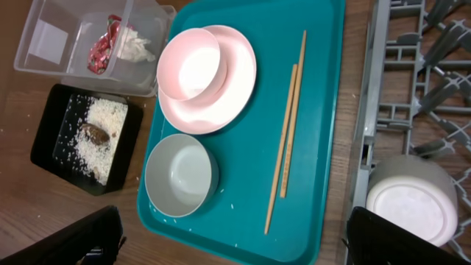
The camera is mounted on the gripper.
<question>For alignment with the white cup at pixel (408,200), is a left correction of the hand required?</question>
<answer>no</answer>
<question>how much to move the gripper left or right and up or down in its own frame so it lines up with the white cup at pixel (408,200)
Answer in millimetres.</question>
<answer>133 mm to the right / 52 mm down</answer>
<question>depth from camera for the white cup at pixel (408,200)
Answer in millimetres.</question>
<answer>180 mm</answer>
